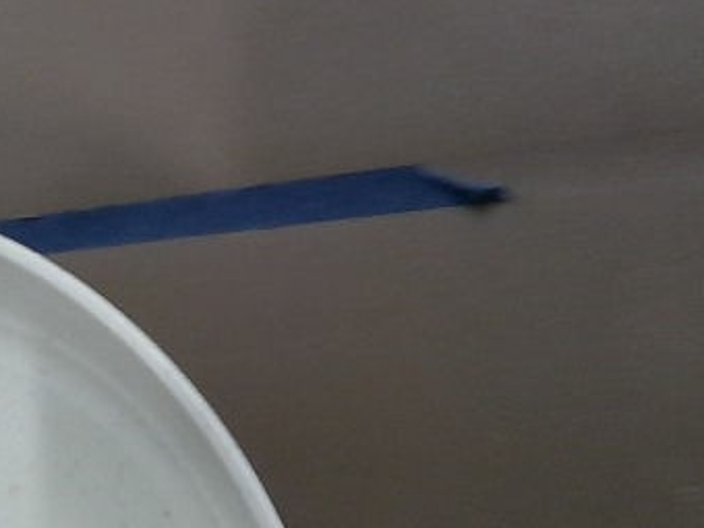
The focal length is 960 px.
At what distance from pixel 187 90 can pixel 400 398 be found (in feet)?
0.283

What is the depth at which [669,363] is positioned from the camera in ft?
0.636

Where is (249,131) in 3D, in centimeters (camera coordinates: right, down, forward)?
(-2.3, -3.0, 21.7)

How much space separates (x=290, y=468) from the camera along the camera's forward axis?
0.695 feet

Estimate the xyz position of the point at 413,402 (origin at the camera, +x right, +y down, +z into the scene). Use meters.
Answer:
(0.013, 0.030, 0.206)

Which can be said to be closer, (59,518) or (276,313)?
(59,518)

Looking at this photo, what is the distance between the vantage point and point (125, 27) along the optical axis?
0.226 meters

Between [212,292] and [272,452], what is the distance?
39 millimetres

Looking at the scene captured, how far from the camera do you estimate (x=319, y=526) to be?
0.688 ft

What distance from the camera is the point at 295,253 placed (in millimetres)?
214

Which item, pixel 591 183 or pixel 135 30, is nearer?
pixel 591 183

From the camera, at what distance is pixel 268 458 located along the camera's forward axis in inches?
8.39

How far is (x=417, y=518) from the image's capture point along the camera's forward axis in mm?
205

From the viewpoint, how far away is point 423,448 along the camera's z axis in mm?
205

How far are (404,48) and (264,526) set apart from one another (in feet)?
0.347

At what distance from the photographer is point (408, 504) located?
0.205 meters

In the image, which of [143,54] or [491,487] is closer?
[491,487]

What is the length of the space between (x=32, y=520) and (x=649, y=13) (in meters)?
0.160

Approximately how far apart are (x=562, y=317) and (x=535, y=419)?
0.070ft

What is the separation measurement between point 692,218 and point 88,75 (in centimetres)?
13.9

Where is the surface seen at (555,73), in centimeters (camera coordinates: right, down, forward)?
(4.1, -3.9, 20.1)
